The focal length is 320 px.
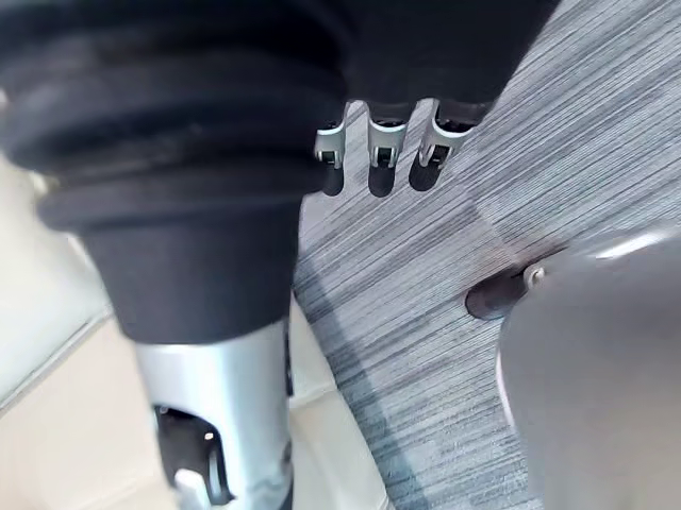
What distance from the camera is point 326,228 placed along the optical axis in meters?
0.709

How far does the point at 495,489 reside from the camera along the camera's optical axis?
531mm

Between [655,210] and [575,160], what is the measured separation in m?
0.133

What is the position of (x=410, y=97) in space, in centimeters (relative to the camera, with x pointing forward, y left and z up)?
(8.4, -2.1, 4.5)

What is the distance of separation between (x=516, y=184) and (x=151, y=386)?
2.034ft

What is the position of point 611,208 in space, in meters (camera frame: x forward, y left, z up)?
(0.486, -0.428, 0.090)

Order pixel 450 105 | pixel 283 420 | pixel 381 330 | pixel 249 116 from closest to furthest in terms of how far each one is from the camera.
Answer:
pixel 249 116
pixel 283 420
pixel 450 105
pixel 381 330

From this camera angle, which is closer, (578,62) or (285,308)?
(285,308)

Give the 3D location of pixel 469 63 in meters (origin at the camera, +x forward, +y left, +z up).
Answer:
(0.072, -0.031, 0.046)

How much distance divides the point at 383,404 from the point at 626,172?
0.557m

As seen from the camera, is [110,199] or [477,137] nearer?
[110,199]

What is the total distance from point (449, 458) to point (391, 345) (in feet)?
0.707

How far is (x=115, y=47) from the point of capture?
3.9 centimetres

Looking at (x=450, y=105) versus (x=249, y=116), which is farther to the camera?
(x=450, y=105)

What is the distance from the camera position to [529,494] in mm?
512

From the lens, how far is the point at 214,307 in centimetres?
5.7

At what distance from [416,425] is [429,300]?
0.766 feet

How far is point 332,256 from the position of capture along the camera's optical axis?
695 mm

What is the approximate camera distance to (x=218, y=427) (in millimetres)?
61

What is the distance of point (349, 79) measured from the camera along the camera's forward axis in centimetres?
6.9

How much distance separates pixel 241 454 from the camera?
2.57 inches

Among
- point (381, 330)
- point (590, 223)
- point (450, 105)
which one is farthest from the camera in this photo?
point (381, 330)

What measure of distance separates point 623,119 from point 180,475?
700 mm
